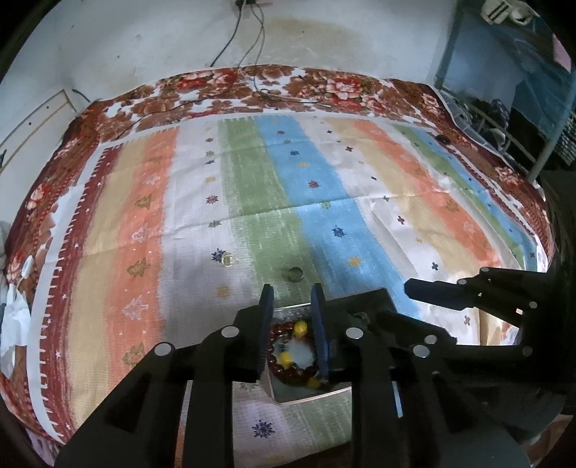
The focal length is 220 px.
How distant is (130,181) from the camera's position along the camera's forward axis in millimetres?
379

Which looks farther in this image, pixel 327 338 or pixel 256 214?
pixel 256 214

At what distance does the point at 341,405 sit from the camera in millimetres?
194

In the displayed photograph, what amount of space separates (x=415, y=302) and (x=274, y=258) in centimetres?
22.1

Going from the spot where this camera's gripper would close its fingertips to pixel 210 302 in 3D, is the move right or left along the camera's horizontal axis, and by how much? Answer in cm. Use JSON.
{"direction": "left", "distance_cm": 10.3}

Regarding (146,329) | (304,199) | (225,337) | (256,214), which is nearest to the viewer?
(225,337)

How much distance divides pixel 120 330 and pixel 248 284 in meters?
0.194

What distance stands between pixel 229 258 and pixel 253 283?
0.052m

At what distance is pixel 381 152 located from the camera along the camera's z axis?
541 millimetres

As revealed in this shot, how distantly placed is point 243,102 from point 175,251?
0.623 meters

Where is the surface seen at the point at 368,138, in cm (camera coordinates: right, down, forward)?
(22.8, -29.8, 58.8)

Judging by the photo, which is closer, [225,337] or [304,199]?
[225,337]

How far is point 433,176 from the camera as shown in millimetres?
517

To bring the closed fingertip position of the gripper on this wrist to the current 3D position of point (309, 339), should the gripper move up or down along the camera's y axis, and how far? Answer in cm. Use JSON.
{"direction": "down", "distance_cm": 8.5}

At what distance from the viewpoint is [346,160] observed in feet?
1.585

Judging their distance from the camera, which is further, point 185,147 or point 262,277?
point 185,147

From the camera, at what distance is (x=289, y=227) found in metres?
0.350

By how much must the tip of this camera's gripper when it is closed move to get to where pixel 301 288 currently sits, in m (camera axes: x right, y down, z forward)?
(0.014, 0.033, 0.160)

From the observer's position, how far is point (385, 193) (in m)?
0.432

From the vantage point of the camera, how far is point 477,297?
10.8cm

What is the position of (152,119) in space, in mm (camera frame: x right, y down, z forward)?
(-472, -398, 560)

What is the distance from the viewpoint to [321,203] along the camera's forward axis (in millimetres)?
389

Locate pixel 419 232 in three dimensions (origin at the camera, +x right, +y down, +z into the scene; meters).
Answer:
(0.244, -0.009, 0.375)

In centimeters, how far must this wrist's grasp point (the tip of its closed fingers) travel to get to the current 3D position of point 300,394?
15.5

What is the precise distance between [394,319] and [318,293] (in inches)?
2.38

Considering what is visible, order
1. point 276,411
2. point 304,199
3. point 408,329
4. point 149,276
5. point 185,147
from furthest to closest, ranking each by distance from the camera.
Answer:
point 185,147 > point 304,199 > point 149,276 > point 276,411 > point 408,329

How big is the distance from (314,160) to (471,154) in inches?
32.67
